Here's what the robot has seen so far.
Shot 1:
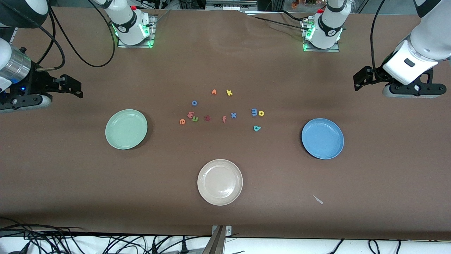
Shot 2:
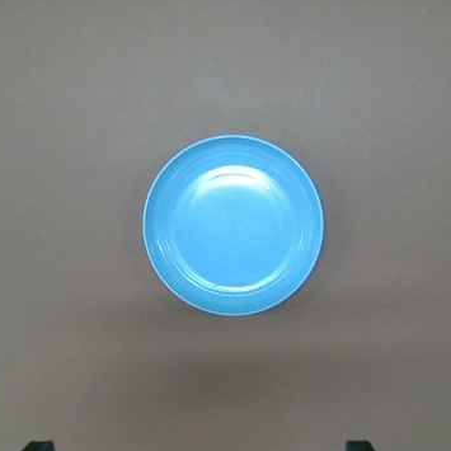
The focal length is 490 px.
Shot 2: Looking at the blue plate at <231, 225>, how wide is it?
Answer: 199 mm.
